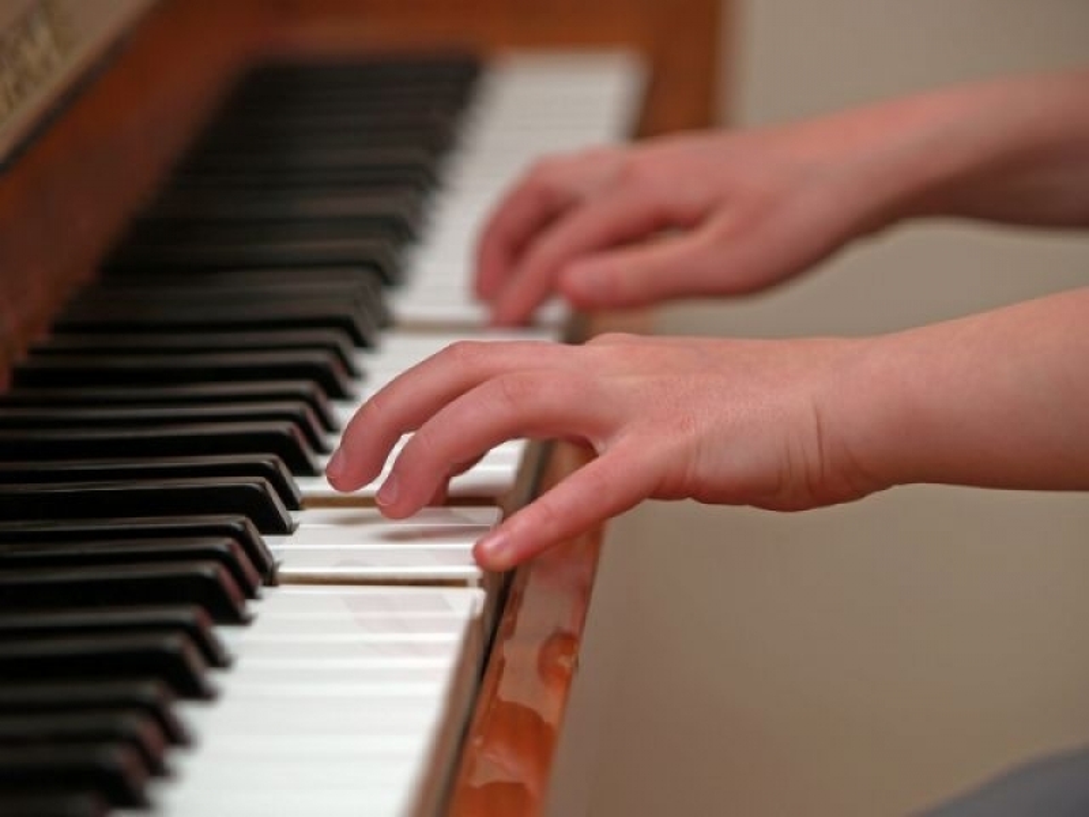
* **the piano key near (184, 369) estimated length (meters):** 0.089
